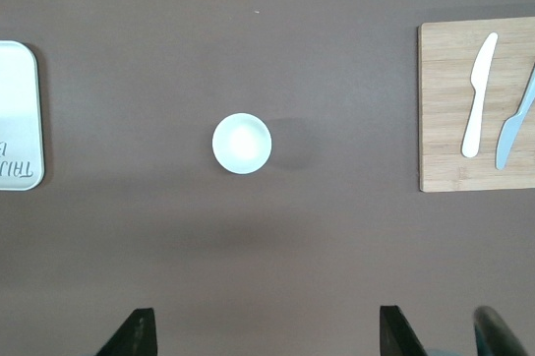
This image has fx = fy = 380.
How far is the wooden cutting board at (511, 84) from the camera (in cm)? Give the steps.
True span ≈ 23.9 cm
Edges: (510, 18), (514, 188)
Span in pixels = √((514 - 510)² + (188 - 18)²) = 170 px
Depth = focal length · true span / span in pixels = 380 · 23.9 / 170 = 53.4 cm
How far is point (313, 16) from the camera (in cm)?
54.1
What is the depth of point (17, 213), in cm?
59.0
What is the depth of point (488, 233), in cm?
57.1
